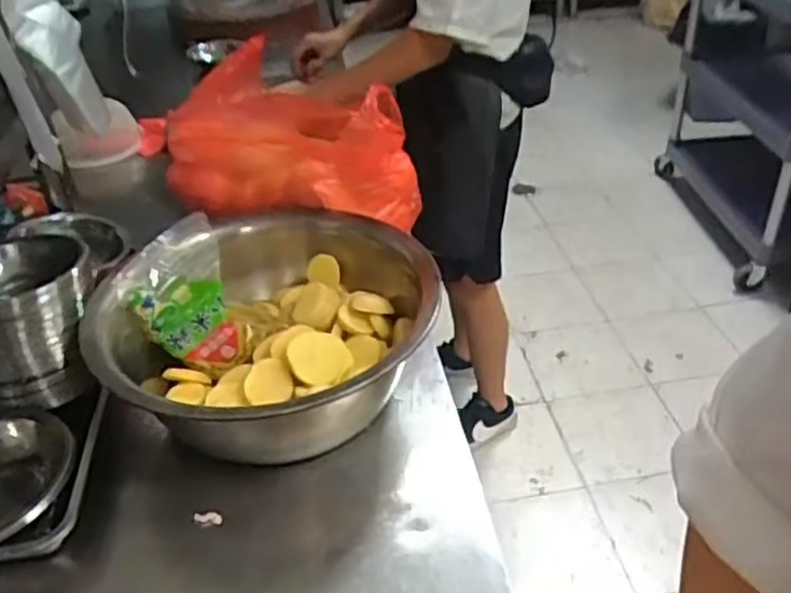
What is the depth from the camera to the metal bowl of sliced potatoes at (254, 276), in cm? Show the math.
Opposite edges: (78, 326), (434, 324)
Physical span parallel to the image plane ≈ 43.7 cm
Apparent span = √((434 − 78)² + (326 − 324)²) = 356 px
Focal length ≈ 730 px
Depth = focal length × physical span ÷ apparent span = 730 × 43.7 ÷ 356 = 89.6 cm
